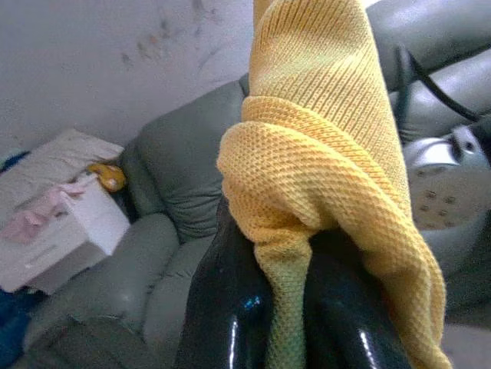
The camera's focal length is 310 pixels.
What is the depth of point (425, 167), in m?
0.21
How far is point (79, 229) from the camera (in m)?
1.01
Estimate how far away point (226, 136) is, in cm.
7.4
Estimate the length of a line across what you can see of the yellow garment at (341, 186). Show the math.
Real size ~ 4.1 cm
Edge pixels: (232, 213), (405, 171)
Size in pixels = sqrt((405 - 232)**2 + (213 - 171)**2) = 178 px
